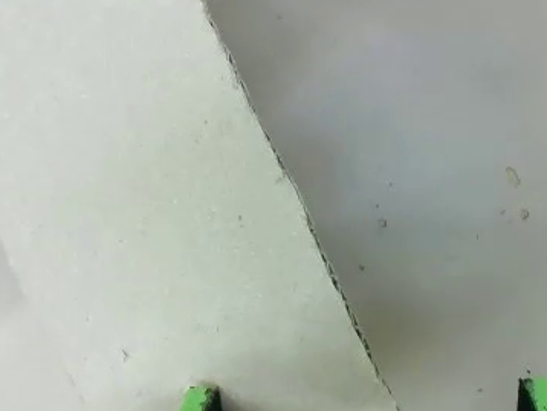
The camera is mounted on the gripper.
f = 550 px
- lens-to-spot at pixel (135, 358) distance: 6.0 inches.
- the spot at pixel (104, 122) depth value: 5.3 inches.
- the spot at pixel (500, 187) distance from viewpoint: 11.1 inches.
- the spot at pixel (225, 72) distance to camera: 4.4 inches.
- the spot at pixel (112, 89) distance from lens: 5.1 inches.
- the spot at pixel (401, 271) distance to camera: 11.2 inches.
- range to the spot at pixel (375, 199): 11.2 inches.
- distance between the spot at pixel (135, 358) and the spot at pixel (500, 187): 8.5 inches.
